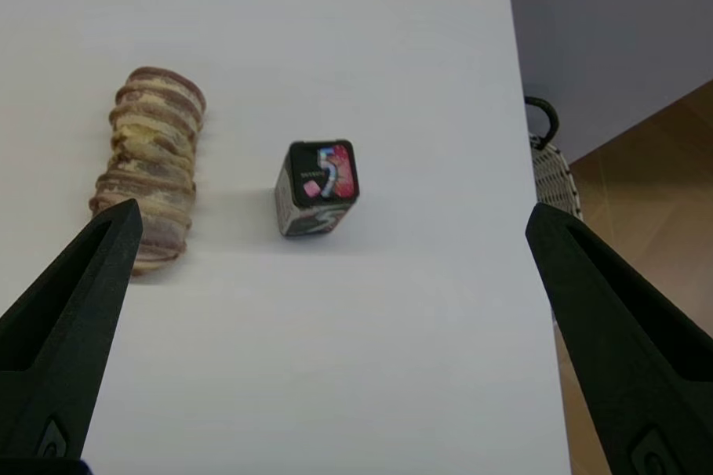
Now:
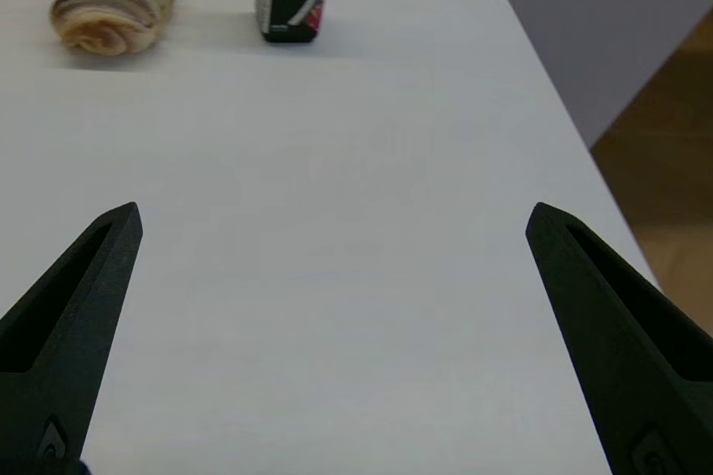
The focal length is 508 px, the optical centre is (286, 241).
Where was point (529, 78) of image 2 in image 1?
[526, 257]
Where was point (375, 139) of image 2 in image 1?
[374, 354]
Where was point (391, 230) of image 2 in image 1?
[377, 460]
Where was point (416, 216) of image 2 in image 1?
[399, 443]
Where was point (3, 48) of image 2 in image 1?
[46, 260]
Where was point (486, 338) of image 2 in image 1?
out of view
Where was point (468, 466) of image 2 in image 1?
out of view
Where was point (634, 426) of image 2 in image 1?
on the gripper
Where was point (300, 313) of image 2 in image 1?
out of view
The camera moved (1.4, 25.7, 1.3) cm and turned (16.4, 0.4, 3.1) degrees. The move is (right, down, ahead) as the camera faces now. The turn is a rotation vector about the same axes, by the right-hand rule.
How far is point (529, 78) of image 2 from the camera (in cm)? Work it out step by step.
Match in image 1: (526, 257)
Lens distortion: small
With the camera's turn undone = (526, 257) rotated by (-16.4, -0.4, -3.1) degrees = (538, 394)
Parallax in y = 394 - 78 = 316 px
Pixels from centre = 394 - 241 = 153 px
Depth = (focal length · move down - pixels from centre · move ahead) / parallax = (508 · 25.7 - 153 · 1.3) / 316 = (13055.6 - 198.9) / 316 = 12856.7 / 316 = 40.7 cm
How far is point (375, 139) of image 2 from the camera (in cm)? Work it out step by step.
Match in image 1: (374, 354)
Lens distortion: small
With the camera's turn undone = (374, 354) rotated by (-16.4, -0.4, -3.1) degrees = (391, 516)
Parallax in y = 516 - 139 = 377 px
Pixels from centre = 516 - 241 = 275 px
Depth = (focal length · move down - pixels from centre · move ahead) / parallax = (508 · 25.7 - 275 · 1.3) / 377 = (13055.6 - 357.5) / 377 = 12698.1 / 377 = 33.7 cm
